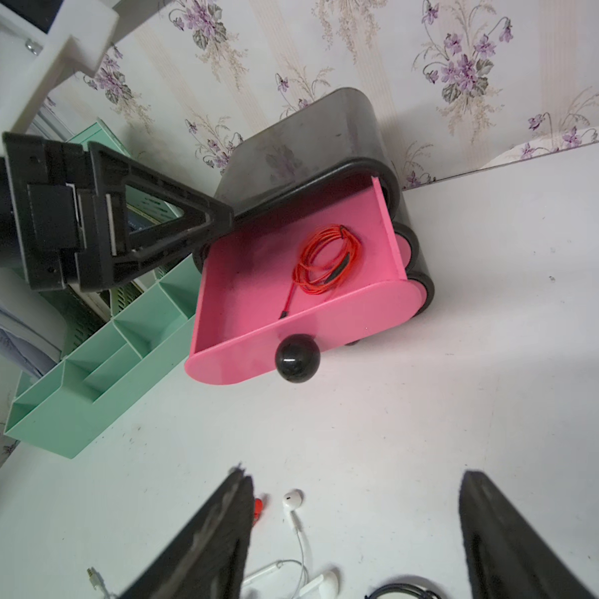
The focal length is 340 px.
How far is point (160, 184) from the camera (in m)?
0.216
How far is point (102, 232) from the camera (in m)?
0.186
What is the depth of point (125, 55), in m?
0.551
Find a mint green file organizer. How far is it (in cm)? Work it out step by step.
Position in the image: (79, 398)
Edges: (90, 336), (138, 397)
Size in the image = √((138 − 90)² + (397 − 336)²) = 78 px
True size ≈ 10.8 cm
Distance from the camera = focal length × true size ÷ size in the image = 340 × 10.8 ÷ 78 = 47.1 cm
